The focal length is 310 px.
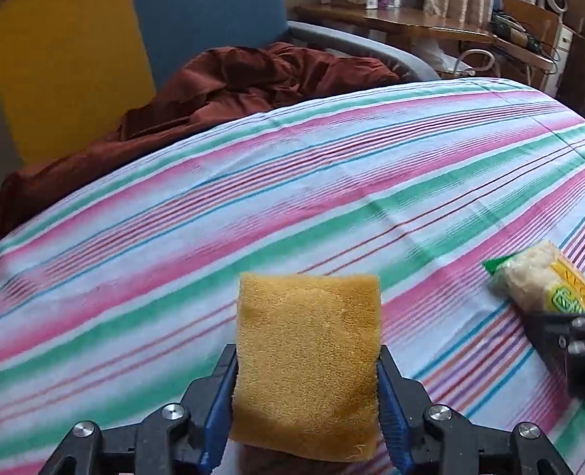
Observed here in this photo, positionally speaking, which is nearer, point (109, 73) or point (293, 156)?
point (293, 156)

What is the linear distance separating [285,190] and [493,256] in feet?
0.466

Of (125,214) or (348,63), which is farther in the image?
(348,63)

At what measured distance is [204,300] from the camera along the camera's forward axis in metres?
0.153

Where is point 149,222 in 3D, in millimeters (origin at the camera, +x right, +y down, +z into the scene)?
(-96, -12, 195)

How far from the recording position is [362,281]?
0.373 feet

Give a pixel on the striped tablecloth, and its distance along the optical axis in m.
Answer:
(255, 197), 0.205 m

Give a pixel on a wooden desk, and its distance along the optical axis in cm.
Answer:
(408, 19), 70.3 cm

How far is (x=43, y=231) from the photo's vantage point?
0.658 ft

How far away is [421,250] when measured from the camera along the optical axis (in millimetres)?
170

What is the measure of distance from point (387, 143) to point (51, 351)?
285 mm

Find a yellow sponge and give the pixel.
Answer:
(307, 361)

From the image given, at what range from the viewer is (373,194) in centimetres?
20.3

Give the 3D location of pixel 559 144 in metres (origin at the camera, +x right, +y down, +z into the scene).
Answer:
(0.325, -0.128, 0.270)

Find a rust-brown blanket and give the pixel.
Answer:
(245,85)

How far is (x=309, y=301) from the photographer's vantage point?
10.9cm

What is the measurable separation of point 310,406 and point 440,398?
64mm

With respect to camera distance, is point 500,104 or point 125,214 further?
point 500,104

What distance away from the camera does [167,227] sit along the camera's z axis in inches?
7.56

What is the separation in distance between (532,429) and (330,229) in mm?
147

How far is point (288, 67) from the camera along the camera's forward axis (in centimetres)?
46.0
